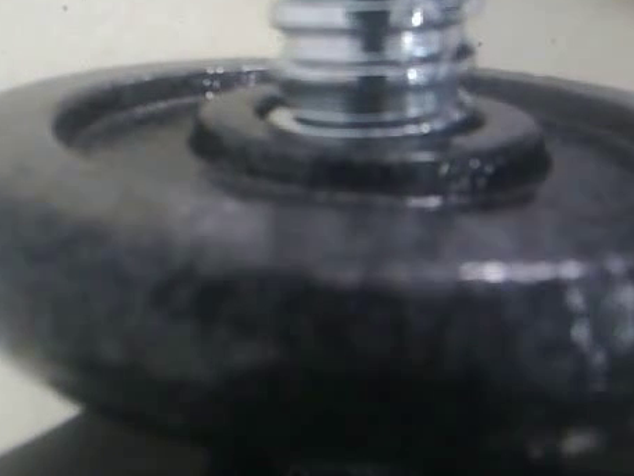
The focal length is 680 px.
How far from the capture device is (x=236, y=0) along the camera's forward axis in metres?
0.190

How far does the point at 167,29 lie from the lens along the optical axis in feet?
0.634

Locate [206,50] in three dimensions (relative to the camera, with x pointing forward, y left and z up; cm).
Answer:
(19.1, 3.2, 5.3)

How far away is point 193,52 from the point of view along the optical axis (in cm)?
19.2

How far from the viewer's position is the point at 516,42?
7.00 inches

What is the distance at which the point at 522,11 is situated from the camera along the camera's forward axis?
0.177 m

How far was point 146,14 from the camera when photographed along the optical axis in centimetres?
19.4

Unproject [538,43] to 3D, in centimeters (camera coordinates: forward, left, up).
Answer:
(17.7, -5.9, 5.2)

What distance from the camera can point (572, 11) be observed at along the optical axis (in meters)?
0.175

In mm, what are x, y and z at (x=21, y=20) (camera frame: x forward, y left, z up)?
(200, 86, 64)

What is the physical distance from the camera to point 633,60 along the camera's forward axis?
0.173 m

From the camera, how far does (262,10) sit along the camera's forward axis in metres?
0.189
